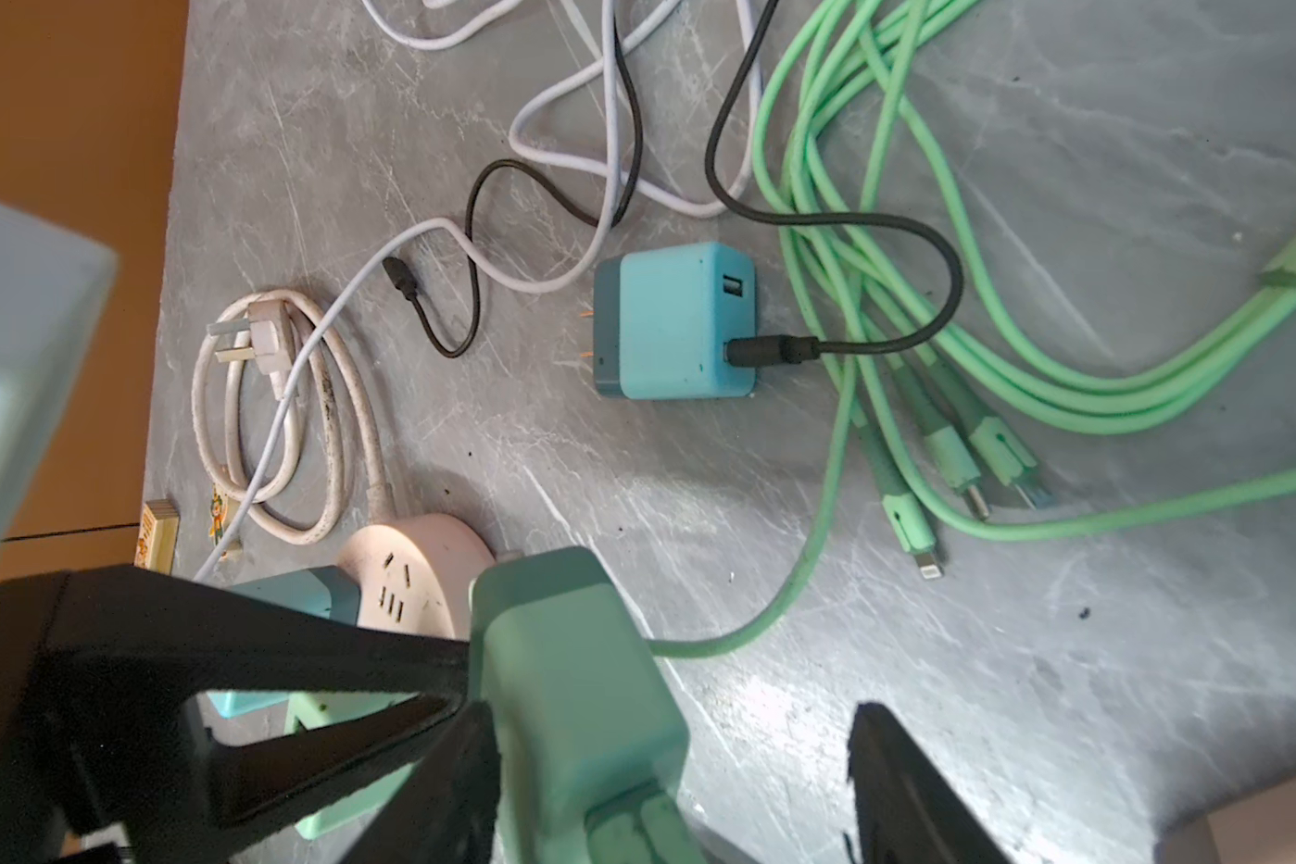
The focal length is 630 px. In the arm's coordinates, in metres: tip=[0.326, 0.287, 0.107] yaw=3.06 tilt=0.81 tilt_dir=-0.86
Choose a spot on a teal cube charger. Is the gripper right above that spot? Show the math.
Teal cube charger: pixel (670, 297)
Where the gripper would land: (690, 715)
Offset right in the picture ≈ -0.044 m
Offset up in the picture ≈ 0.077 m
Picture right, in the arm's axes = (cos(yaw), sin(yaw)) = (cos(3.06), sin(3.06)) = (-0.997, 0.082)
Picture up, in the arm's axes = (-sin(yaw), cos(yaw)) = (-0.082, -0.997)
Move = offset right * picture right + offset up * picture up = -0.044 * (-0.997, 0.082) + 0.077 * (-0.082, -0.997) = (0.038, -0.080) m
Goal = tip + move = (0.326, 0.287) + (0.038, -0.080) = (0.364, 0.207) m
Distance to move = sqrt(0.038^2 + (-0.080)^2) = 0.089 m
Lined up (within 0.02 m)? 0.089 >= 0.02, so no
